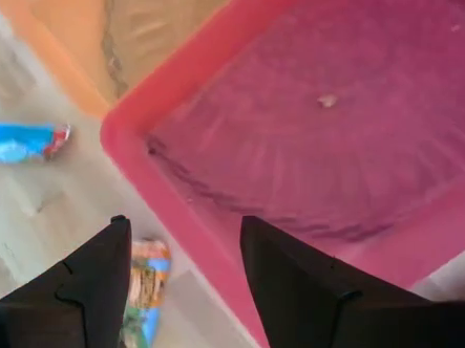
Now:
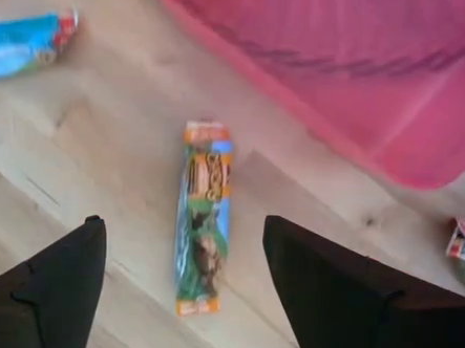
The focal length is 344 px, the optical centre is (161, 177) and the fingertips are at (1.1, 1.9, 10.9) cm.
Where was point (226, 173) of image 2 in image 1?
[158, 286]
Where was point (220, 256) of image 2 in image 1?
out of view
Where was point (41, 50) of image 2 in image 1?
[34, 154]
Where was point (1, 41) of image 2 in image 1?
[8, 139]
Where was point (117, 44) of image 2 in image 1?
[95, 159]
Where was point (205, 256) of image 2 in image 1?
out of view
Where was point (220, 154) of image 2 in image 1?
[156, 269]
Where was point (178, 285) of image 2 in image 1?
out of view
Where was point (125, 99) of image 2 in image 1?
[93, 203]
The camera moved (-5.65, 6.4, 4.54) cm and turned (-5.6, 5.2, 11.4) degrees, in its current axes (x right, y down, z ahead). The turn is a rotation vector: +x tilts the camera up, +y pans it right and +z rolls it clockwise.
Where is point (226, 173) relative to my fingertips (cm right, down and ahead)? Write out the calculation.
Match in image 1: (158, 286)
Lens distortion: small
Without the rotation = (158, 286) rotated by (5.6, -5.2, -11.4) degrees = (145, 252)
Parallax in x = 145 - 226 = -81 px
Pixels from centre = 145 - 161 = -16 px
Depth = (focal length · move right - pixels from centre · move ahead) / parallax = (344 · (-5.65) - (-16) · 4.54) / (-81) = (-1943.6 - (-72.64)) / (-81) = -1870.96 / (-81) = 23.1 cm
Right of the camera = (x - centre x) · depth / focal length = (226 - 161) · 23.1 / 344 = 4.4 cm
Down from the camera = (y - centre y) · depth / focal length = (173 - 177) · 23.1 / 344 = -0.3 cm
From the fingertips = (right, down, depth) - fingertips = (4.4, -0.3, 23.1) - (1.1, 1.9, 10.9) = (3.3, -2.2, 12.2) cm
Between the fingers? no
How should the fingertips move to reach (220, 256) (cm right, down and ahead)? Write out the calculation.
Match in image 1: out of view, so can't triangulate
Depth ≈ 23.2 cm
Right of the camera = (x - centre x) · depth / focal length = (220 - 161) · 23.2 / 344 = 4.0 cm
Down from the camera = (y - centre y) · depth / focal length = (256 - 177) · 23.2 / 344 = 5.3 cm
From the fingertips = (right, down, depth) - fingertips = (4.0, 5.3, 23.2) - (1.1, 1.9, 10.9) = (2.9, 3.4, 12.3) cm
Between the fingers? no
